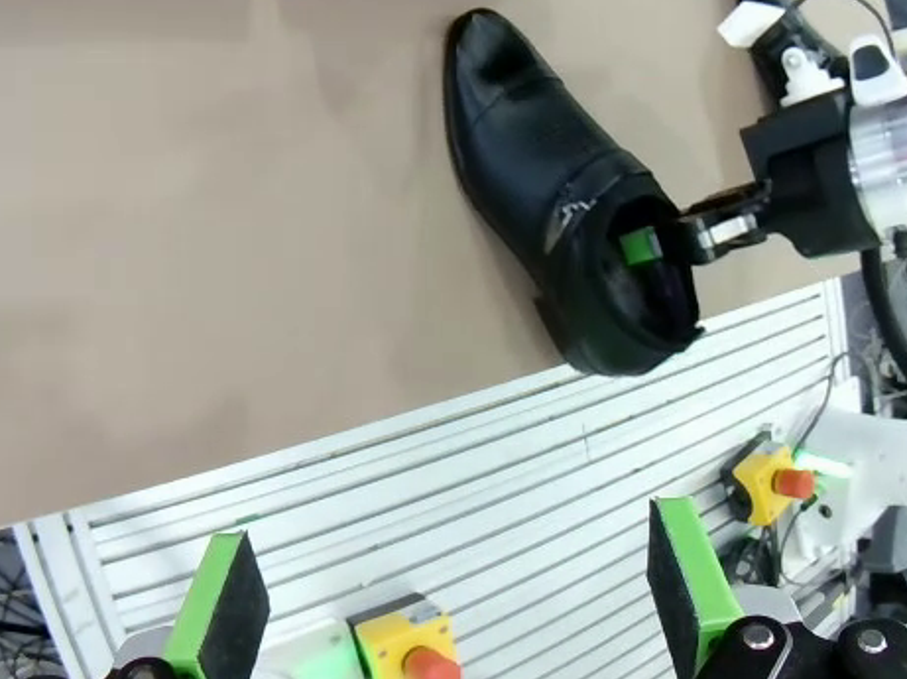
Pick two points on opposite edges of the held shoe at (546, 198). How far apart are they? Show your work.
True size ≈ 10.5 cm
Opposite edges: (492, 231), (627, 150)
Size in pixels = √((627 - 492)² + (231 - 150)²) = 157 px
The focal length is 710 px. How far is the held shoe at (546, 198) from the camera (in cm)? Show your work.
Distance = focal length × true size / size in pixels = 710 × 10.5 / 157 = 47.5 cm
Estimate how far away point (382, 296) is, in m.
0.453
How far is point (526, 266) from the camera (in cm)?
47.7
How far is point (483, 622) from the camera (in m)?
0.656
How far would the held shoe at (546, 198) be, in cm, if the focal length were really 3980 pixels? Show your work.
Distance = focal length × true size / size in pixels = 3980 × 10.5 / 157 = 266.2 cm
